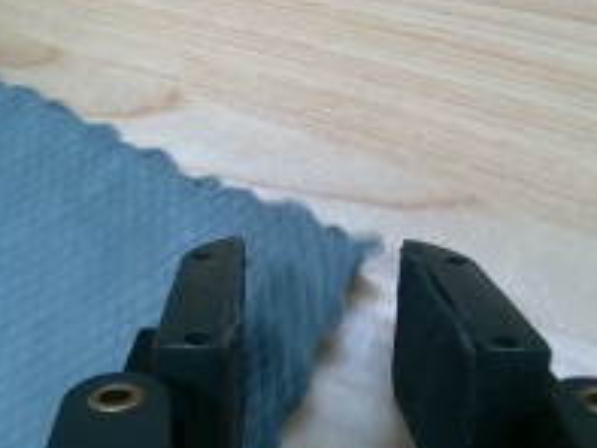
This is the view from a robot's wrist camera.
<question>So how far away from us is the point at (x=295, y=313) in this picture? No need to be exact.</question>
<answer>approximately 0.10 meters</answer>
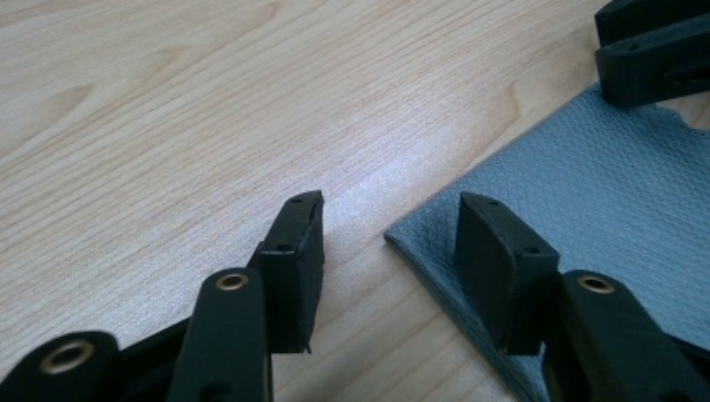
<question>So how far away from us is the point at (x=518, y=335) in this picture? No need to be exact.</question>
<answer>approximately 0.07 meters</answer>
